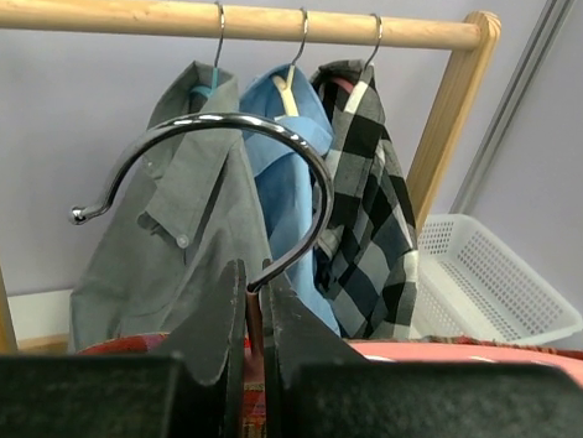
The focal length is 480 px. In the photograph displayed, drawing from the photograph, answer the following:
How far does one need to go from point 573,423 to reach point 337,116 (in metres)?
0.45

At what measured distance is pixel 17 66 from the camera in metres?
0.59

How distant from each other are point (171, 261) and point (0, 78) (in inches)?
13.15

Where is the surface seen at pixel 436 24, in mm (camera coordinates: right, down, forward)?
(147, -199, 494)

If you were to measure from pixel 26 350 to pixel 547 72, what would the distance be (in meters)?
1.02

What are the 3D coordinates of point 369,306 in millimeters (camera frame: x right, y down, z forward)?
(73, 83, 464)

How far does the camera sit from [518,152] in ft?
3.29

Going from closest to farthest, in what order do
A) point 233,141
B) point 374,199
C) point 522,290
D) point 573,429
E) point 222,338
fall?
point 573,429
point 222,338
point 233,141
point 374,199
point 522,290

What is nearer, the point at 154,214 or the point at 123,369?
the point at 123,369

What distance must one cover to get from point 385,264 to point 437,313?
510 mm

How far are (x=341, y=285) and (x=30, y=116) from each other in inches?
18.91

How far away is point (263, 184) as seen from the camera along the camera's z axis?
1.412ft

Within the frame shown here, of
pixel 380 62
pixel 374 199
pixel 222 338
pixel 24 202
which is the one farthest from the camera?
pixel 380 62

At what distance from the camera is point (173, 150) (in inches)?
19.87

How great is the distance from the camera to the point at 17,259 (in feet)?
2.52

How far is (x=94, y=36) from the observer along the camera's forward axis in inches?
23.85

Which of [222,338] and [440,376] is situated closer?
[440,376]

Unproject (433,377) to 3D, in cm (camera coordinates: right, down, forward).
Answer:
(1.1, 1.2, 3.7)

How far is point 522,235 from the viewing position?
3.332ft

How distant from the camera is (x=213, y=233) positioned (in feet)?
1.17

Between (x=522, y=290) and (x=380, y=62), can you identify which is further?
(x=522, y=290)

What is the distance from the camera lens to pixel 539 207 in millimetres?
973

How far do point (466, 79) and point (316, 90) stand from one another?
6.58 inches
